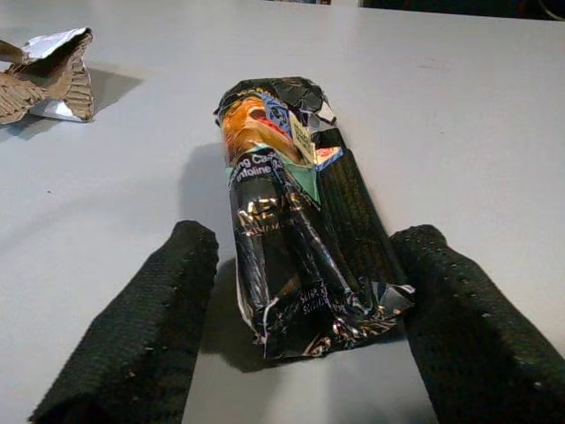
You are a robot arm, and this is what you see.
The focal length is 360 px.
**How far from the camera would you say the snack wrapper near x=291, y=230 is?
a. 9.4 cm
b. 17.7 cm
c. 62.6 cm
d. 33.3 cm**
a.

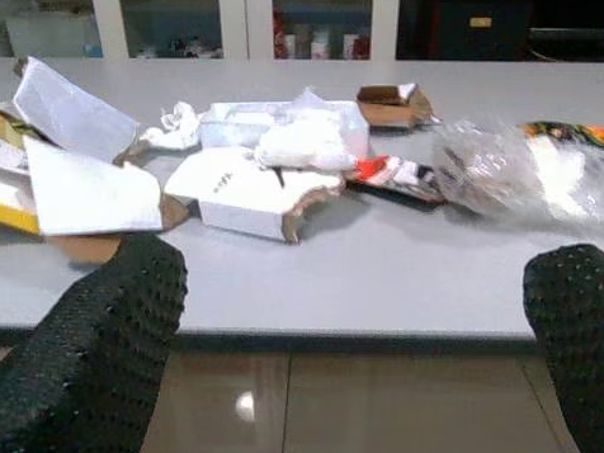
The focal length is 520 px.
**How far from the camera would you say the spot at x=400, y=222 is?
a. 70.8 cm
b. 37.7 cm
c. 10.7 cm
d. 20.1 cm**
b.

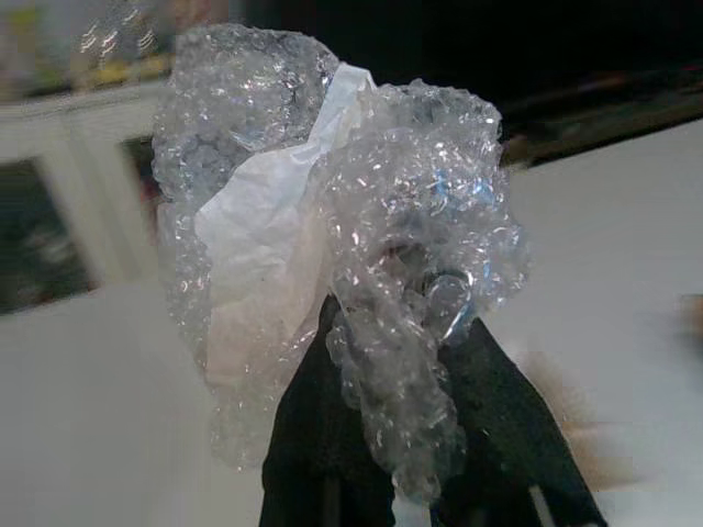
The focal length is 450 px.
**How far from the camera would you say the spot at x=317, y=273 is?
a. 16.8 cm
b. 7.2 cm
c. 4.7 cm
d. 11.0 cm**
d.

